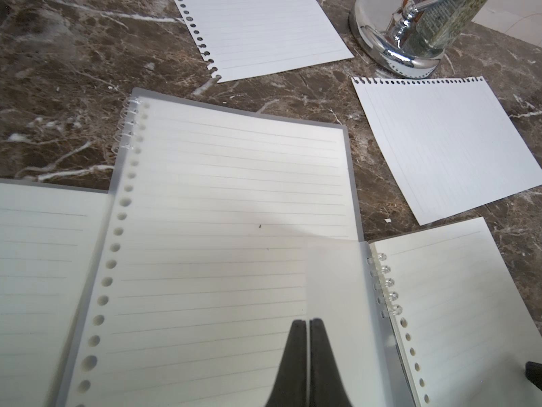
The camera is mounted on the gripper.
Looking at this frame, how far are the fingertips from the lined notebook near (232, 185)? -> 12.0 cm
If the end effector wanted to touch the lined page near (264, 37), how should it shift along each of its own axes? -> 4.7 cm left / 12.8 cm up / 24.7 cm forward
